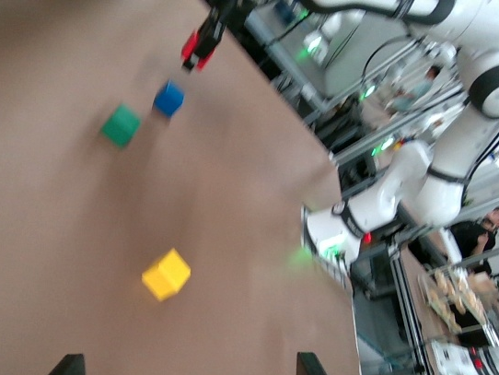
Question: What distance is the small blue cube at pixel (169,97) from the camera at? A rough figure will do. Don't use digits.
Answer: eighty centimetres

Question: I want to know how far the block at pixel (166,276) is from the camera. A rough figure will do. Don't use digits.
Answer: fifty-six centimetres

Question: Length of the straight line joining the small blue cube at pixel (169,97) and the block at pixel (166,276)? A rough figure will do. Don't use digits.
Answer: forty-four centimetres

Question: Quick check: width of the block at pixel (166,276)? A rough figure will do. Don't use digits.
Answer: seven centimetres

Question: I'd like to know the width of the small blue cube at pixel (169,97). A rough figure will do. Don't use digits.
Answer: seven centimetres

